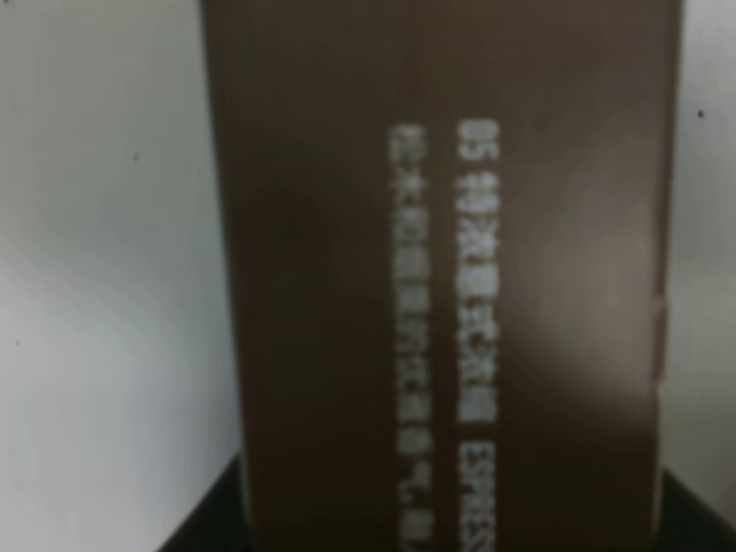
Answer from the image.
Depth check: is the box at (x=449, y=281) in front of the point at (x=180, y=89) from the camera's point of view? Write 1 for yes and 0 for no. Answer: 1
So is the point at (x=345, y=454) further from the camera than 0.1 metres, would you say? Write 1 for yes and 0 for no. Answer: 0
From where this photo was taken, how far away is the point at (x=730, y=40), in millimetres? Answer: 129
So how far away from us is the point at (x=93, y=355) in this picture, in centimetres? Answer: 16.9
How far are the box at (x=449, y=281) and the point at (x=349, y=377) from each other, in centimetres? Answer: 1.2
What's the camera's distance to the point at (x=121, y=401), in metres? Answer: 0.171
